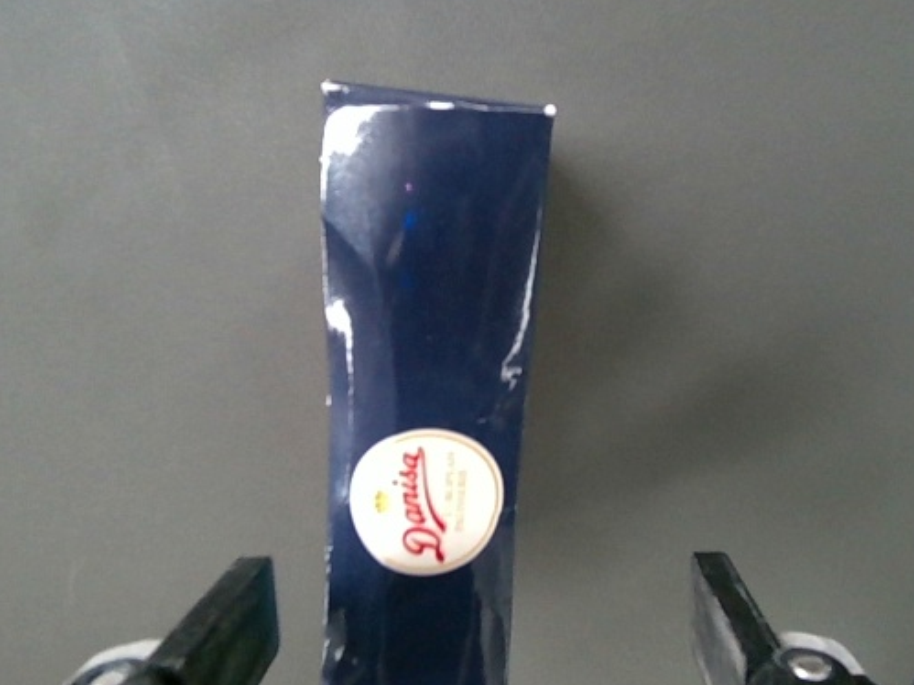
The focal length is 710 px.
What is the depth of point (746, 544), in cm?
28.5
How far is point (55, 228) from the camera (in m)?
0.236
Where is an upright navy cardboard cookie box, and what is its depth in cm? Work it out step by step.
Location: (424, 427)
Endpoints: (328, 418), (523, 423)
Size in the image = √((523 - 328)² + (423 - 418)²) = 195 px
True size ≈ 3.6 cm
Distance from the camera = focal length · true size / size in the image = 710 · 3.6 / 195 = 13.1 cm
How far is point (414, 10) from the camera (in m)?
0.227
